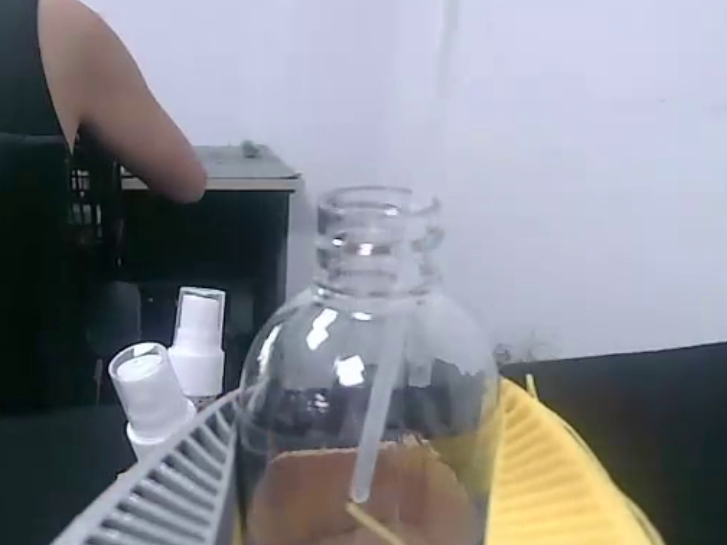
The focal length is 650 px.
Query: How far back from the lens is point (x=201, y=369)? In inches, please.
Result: Depth: 9.9 in.
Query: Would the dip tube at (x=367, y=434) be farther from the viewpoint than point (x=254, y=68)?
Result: No.
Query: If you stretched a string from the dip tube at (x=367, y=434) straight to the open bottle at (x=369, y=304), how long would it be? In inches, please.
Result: Just about 0.7 in.
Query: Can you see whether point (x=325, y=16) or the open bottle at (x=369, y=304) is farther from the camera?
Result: I think point (x=325, y=16).
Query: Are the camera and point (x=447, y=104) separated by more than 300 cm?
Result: No.
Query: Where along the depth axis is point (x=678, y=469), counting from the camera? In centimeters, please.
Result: The depth is 43.7 cm.
